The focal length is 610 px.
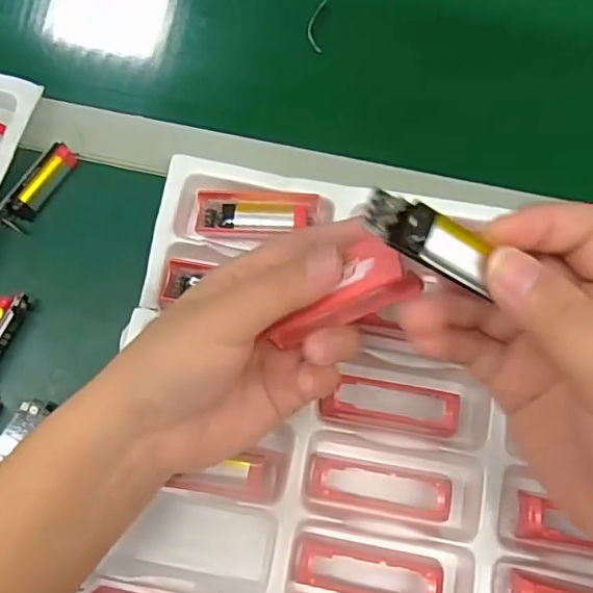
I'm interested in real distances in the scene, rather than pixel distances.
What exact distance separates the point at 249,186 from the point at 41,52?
1.481 m

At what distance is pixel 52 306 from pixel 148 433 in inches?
7.46

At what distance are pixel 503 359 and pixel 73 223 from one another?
1.011 ft

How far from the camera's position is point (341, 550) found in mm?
346

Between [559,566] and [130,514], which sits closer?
[130,514]

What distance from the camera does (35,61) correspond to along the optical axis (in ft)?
5.297

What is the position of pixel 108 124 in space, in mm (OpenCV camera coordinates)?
(-134, -122, 435)

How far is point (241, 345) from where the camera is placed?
0.259m

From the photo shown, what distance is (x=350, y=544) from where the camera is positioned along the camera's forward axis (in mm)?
347

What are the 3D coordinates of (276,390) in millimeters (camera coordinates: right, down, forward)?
(-10, 46, 301)

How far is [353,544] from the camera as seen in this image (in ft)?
1.138

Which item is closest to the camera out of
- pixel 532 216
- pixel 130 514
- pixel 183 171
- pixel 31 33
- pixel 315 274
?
pixel 532 216

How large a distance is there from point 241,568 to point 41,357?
7.44 inches

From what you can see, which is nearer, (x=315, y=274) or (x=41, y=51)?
(x=315, y=274)

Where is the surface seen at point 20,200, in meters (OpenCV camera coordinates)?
(-0.183, -0.064, 0.404)

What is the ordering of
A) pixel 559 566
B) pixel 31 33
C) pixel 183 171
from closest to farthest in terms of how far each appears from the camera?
pixel 559 566
pixel 183 171
pixel 31 33

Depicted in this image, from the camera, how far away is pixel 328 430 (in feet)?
1.185

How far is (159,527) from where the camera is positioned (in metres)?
0.363

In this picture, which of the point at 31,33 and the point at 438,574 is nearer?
the point at 438,574

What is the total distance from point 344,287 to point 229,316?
1.97 inches

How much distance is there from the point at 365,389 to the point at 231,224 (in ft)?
0.451

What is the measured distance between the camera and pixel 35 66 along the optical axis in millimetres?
1626

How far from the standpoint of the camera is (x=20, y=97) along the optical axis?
417 mm
